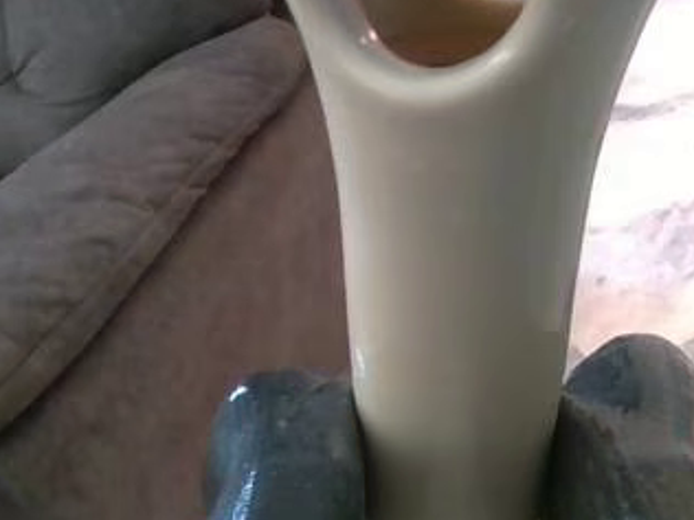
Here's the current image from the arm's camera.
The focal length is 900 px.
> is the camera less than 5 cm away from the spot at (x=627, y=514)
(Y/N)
N
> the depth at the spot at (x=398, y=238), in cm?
Around 7.4 cm.
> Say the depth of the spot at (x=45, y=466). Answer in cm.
The depth is 71.7 cm.
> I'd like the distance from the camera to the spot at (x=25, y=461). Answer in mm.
I'd say 705 mm.
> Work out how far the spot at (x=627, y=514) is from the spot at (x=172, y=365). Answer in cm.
About 80.3 cm, straight-line.
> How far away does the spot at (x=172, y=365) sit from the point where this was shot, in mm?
Close to 845 mm.
